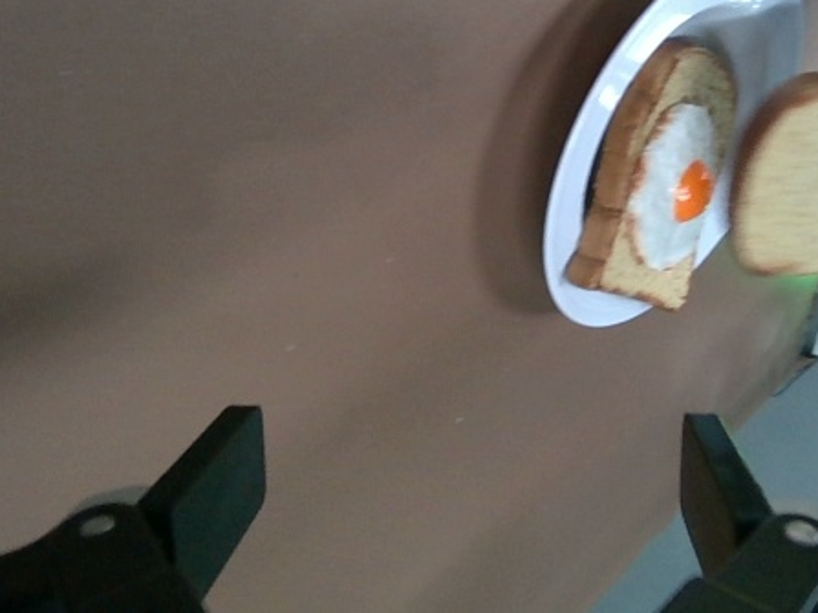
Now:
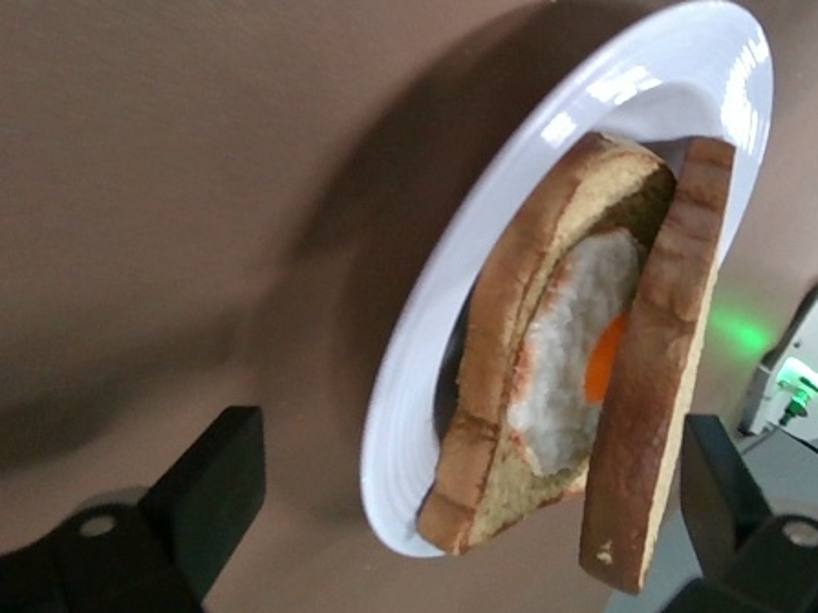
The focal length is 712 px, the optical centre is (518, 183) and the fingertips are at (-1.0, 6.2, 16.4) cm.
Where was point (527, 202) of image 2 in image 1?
[643, 70]
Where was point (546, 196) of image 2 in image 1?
[656, 67]
